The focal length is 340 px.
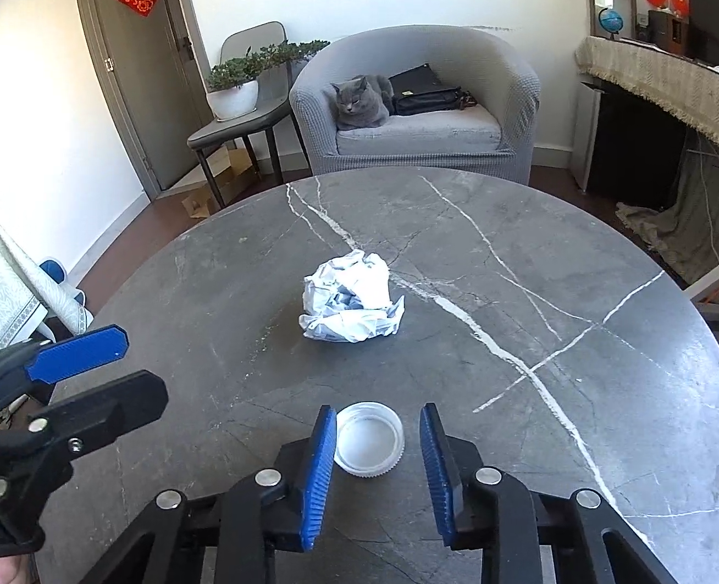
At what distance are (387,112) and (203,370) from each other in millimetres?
972

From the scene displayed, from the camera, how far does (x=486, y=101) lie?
0.91m

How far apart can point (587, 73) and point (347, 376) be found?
1.60 metres

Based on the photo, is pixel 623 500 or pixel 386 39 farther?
pixel 386 39

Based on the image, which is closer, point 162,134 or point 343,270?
point 343,270

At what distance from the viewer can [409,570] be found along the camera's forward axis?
91mm

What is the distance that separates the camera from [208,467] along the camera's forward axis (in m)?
0.13

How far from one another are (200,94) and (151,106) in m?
0.52

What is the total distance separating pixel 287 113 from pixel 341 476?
4.541ft

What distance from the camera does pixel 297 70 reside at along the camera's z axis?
4.080 feet

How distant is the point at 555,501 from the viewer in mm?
63

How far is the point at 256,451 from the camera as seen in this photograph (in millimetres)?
137

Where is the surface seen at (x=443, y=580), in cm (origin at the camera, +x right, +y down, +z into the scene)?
(2.9, 10.3, 8.5)

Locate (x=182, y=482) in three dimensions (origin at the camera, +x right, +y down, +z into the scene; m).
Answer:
(-0.089, 0.090, 0.129)

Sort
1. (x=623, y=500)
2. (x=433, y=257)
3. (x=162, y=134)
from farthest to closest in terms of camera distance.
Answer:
(x=162, y=134) > (x=433, y=257) > (x=623, y=500)

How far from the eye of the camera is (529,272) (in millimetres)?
187

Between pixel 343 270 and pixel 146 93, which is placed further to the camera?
pixel 146 93

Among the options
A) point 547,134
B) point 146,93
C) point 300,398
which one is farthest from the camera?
point 146,93

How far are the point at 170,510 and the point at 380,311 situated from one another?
0.12 meters

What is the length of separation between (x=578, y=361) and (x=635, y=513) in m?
0.08

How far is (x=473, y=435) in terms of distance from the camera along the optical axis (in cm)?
12.6

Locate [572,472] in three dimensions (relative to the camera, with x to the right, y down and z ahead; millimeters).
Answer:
(87, 72, 103)

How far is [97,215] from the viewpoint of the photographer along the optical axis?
1.62 meters
